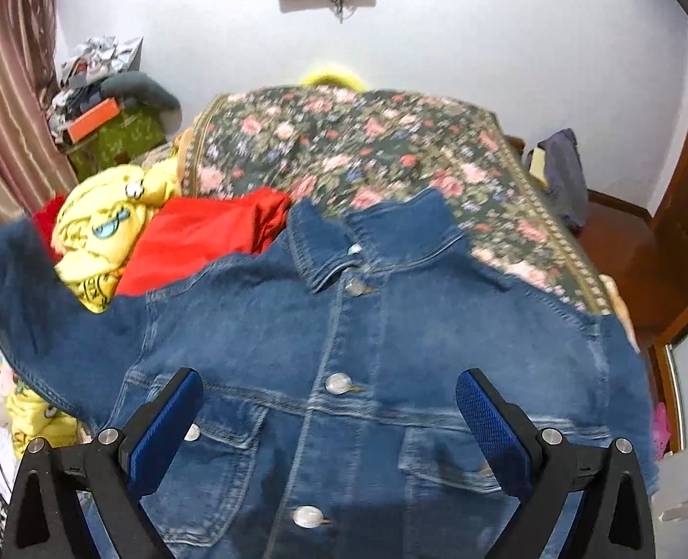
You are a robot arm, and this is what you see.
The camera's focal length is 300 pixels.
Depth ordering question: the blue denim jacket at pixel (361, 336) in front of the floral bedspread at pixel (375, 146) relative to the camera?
Yes
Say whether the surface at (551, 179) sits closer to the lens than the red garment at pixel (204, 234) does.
No
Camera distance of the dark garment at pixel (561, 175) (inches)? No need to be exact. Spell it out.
Forty-two inches
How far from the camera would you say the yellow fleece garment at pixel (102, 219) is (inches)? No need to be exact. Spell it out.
Fifteen inches
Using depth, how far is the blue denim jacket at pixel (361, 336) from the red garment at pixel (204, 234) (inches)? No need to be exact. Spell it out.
Twelve inches
